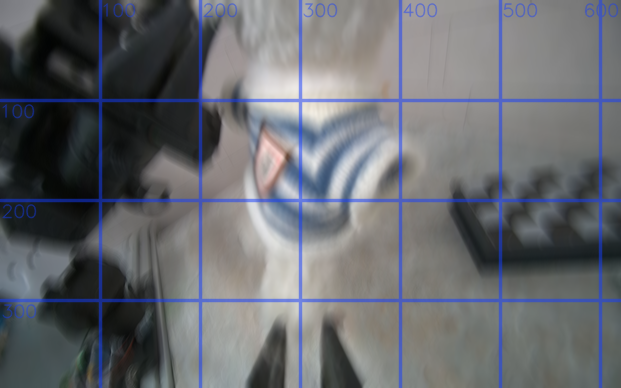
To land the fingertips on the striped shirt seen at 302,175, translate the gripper 0.003 m right, 0.054 m up and 0.038 m forward.
